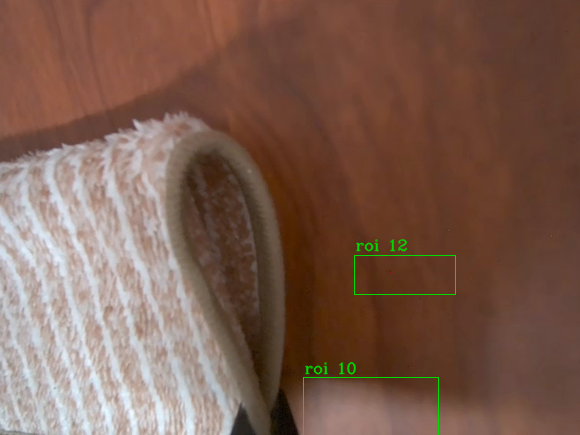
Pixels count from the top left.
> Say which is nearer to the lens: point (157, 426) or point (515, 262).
Point (515, 262).
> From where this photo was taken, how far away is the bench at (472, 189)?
83 millimeters.
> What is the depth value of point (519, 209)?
81 millimeters.
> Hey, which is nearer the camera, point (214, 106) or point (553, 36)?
Point (553, 36).
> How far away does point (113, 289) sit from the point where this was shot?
100 millimeters.
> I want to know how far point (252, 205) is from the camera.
90 millimeters.
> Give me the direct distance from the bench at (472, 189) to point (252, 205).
56 millimeters.
